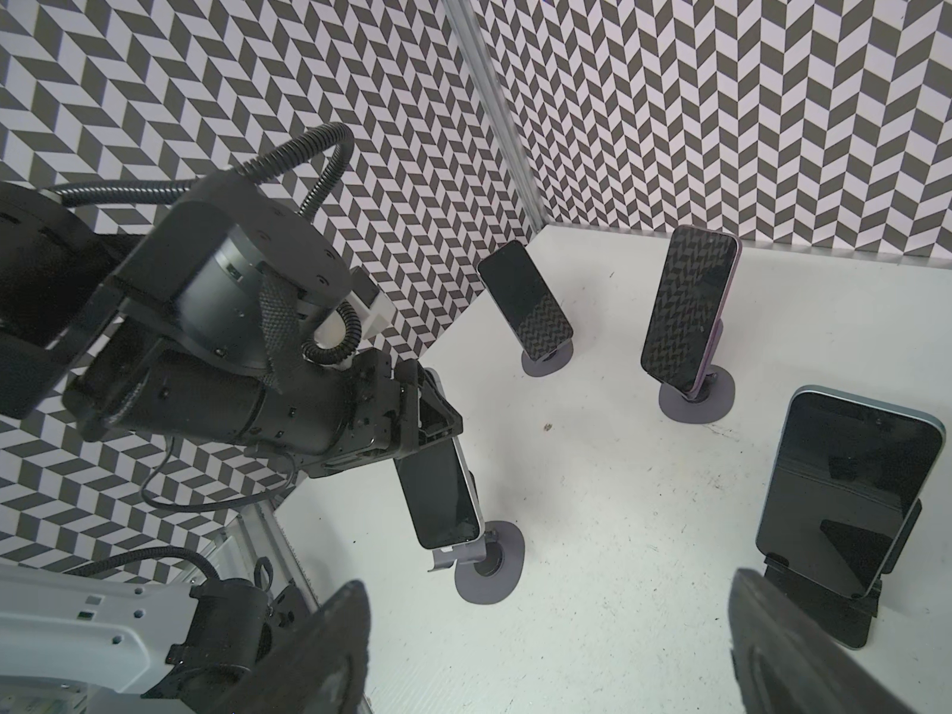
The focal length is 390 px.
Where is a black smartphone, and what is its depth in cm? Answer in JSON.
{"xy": [528, 306], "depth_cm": 53.8}
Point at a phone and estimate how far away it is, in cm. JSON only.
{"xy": [858, 452], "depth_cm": 23.3}
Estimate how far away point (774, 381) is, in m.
0.44
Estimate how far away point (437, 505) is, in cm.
36.5
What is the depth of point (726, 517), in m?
0.38
